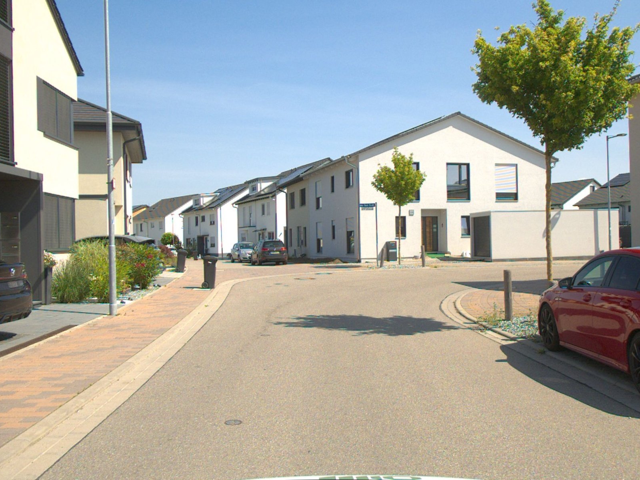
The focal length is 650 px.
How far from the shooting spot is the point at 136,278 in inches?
729

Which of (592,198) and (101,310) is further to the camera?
(592,198)

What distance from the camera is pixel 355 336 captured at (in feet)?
34.2

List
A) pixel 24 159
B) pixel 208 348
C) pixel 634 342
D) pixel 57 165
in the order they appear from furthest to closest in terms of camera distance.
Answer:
pixel 57 165 → pixel 24 159 → pixel 208 348 → pixel 634 342

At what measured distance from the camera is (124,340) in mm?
9739

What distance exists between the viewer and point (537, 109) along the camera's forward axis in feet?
36.8

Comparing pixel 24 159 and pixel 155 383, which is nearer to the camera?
pixel 155 383

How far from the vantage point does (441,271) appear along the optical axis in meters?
27.5

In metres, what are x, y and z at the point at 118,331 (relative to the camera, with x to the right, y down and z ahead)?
(-3.30, 1.43, 10.65)

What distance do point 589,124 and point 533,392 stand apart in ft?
17.7

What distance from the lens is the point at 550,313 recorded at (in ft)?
29.4

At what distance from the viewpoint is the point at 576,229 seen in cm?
3494

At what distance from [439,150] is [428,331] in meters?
29.3

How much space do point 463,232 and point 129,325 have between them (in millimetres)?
33891

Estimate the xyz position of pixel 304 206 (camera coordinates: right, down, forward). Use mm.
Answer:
(-1238, -2545, 50996)

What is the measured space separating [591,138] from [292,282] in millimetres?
13680

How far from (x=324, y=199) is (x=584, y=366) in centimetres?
3719

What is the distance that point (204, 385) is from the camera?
6891 millimetres

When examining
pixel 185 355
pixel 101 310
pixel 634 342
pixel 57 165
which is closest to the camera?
pixel 634 342

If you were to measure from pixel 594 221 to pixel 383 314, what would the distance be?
84.5 feet

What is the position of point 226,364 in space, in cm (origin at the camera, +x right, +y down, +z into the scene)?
(-118, 148, 813)

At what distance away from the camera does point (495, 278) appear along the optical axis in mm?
23901

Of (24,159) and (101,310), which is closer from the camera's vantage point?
(101,310)
